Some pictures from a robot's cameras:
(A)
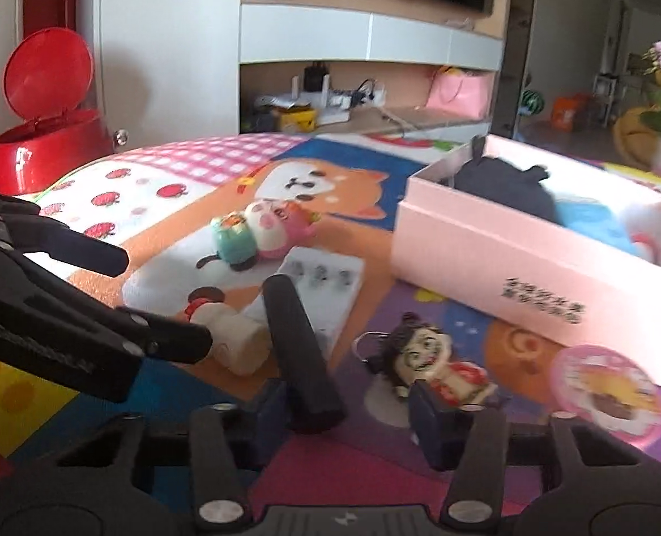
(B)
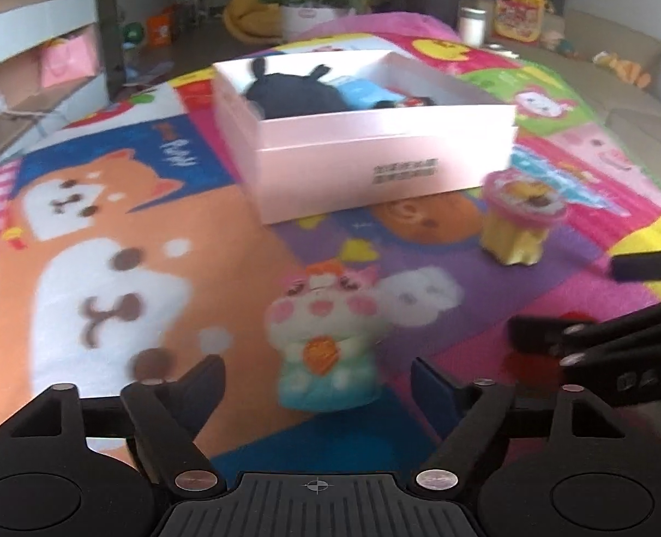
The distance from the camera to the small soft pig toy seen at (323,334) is 13.6cm.
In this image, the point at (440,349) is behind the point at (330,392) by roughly 5.2cm.
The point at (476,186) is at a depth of 29.8cm.
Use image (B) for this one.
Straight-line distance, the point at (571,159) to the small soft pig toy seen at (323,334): 42.4cm.
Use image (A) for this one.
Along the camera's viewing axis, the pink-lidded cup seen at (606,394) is 13.2cm out.
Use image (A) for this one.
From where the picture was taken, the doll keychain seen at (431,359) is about 16.9cm away.
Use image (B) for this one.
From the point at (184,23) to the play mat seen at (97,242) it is 506.7cm.
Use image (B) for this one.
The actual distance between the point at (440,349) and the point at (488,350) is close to 2.4cm.
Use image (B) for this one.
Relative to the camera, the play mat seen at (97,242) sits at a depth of 23.6cm.
